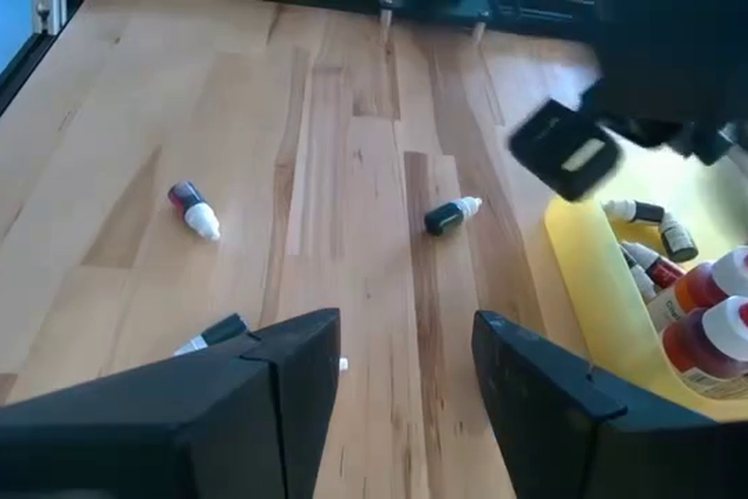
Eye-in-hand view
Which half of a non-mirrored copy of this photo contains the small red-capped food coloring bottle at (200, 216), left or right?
left
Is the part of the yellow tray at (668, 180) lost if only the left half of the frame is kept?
yes
